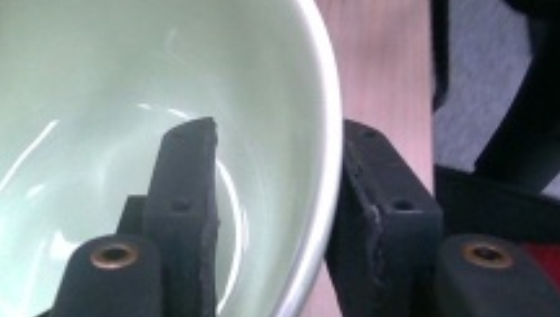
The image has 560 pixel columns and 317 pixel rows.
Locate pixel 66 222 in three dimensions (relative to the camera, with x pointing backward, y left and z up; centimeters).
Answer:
(-16.3, 6.4, -1.9)

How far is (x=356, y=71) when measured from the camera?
0.27 metres

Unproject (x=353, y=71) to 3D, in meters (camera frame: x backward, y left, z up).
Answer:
(-0.271, -0.034, 0.042)

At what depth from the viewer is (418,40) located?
0.960 feet

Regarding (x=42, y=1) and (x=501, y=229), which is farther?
(x=501, y=229)

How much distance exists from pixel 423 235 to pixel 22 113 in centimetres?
12.3

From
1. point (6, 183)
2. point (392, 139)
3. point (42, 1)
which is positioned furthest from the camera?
point (392, 139)

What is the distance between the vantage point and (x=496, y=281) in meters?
0.07

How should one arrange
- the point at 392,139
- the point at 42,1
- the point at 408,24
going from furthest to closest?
the point at 408,24 → the point at 392,139 → the point at 42,1

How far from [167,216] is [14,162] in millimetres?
105

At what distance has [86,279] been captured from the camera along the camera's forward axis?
6.1 cm

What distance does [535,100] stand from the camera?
41.4cm

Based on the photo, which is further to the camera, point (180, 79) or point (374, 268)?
point (180, 79)

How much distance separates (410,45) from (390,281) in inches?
9.09

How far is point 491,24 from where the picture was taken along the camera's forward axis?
1.26 meters

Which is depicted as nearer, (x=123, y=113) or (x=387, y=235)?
(x=387, y=235)

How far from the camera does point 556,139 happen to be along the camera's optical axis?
0.43 meters

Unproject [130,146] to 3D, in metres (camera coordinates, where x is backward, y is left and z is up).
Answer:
(-0.164, 0.045, 0.004)

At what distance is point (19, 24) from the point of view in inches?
5.36

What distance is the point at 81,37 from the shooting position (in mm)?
146

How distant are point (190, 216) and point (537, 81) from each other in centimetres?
38.3

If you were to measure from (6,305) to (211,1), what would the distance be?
105mm
